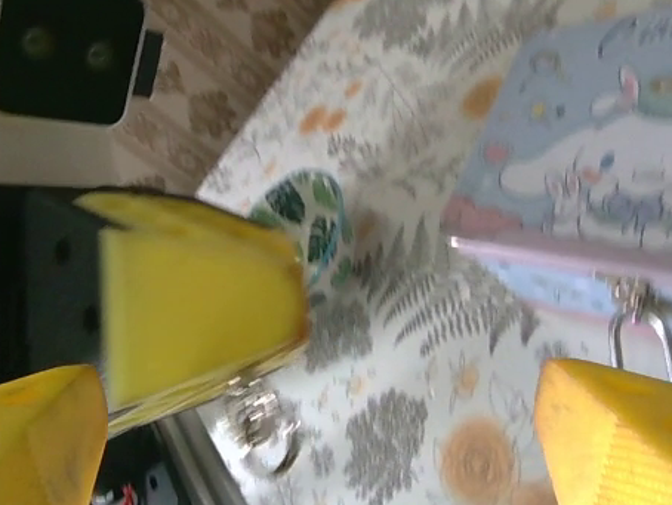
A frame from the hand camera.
Shifting the gripper to the camera's right: is that moving closer to the key at (244, 405)? Answer: No
If grasping right here misses the key at (244, 405), was the gripper too far to the right or left in the camera view? Answer: Right
